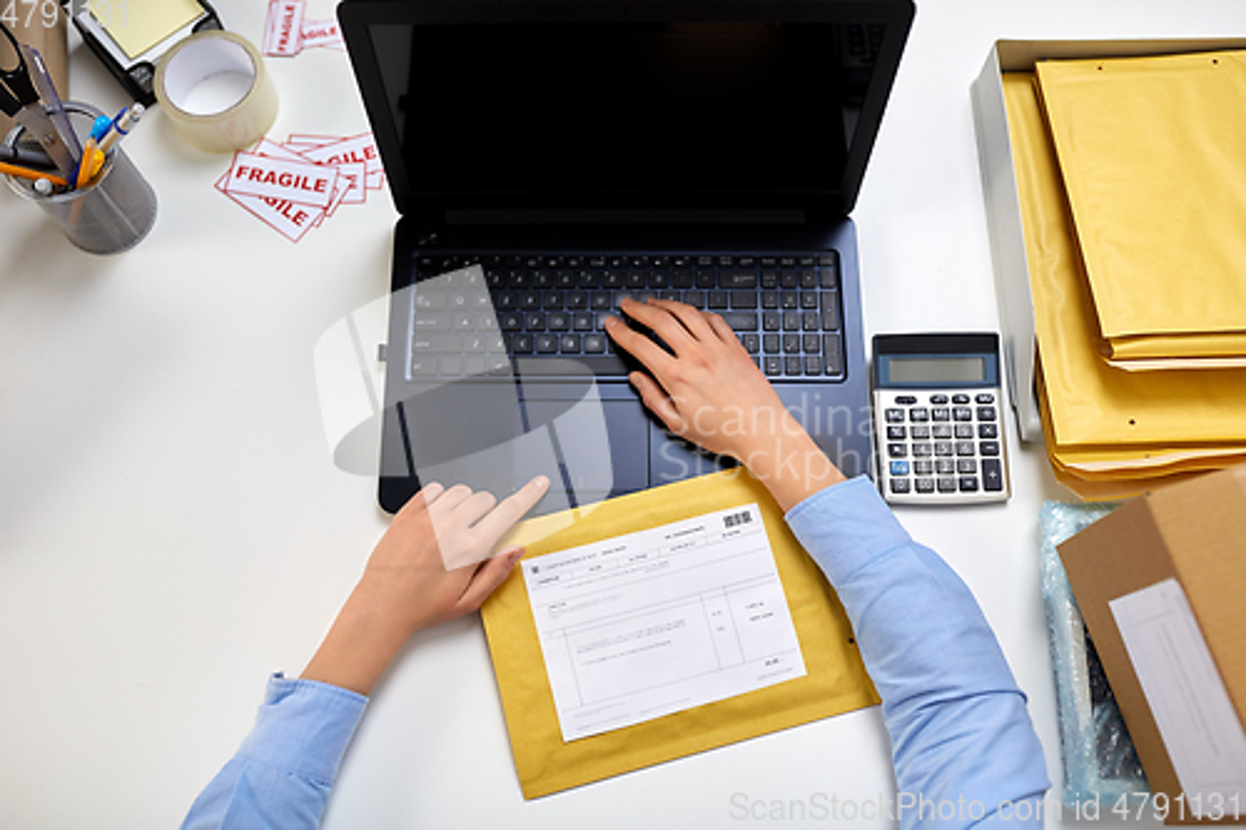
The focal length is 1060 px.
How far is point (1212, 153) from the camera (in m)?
0.896
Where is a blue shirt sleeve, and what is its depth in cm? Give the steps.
Position in the image: (928, 666)
Edge pixels: (836, 484), (1015, 826)
Size in the image = √((1015 - 836)² + (826 - 484)²) = 386 px
Actual size ≈ 29.5 cm
Depth = focal length × actual size / size in the image = 1060 × 29.5 / 386 = 81.0 cm
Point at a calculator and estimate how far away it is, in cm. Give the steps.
Position in the image: (940, 419)
Edge pixels: (928, 335), (950, 502)
Size in the image = √((950 - 928)² + (502 - 335)²) = 168 px
Actual size ≈ 14.1 cm
Depth = focal length × actual size / size in the image = 1060 × 14.1 / 168 = 89.0 cm
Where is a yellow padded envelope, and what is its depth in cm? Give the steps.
Position in the image: (686, 726)
Edge pixels: (502, 686), (841, 606)
Size in the image = √((841 - 502)² + (686 - 606)²) = 348 px
Actual size ≈ 27.8 cm
Depth = focal length × actual size / size in the image = 1060 × 27.8 / 348 = 84.7 cm
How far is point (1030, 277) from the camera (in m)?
0.899
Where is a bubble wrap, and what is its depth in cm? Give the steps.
Position in the image: (1082, 676)
Edge pixels: (1052, 502), (1102, 801)
Size in the image = √((1102 - 1052)² + (801 - 502)²) = 303 px
Actual size ≈ 23.6 cm
Depth = focal length × actual size / size in the image = 1060 × 23.6 / 303 = 82.6 cm
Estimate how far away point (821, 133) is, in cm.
85.6
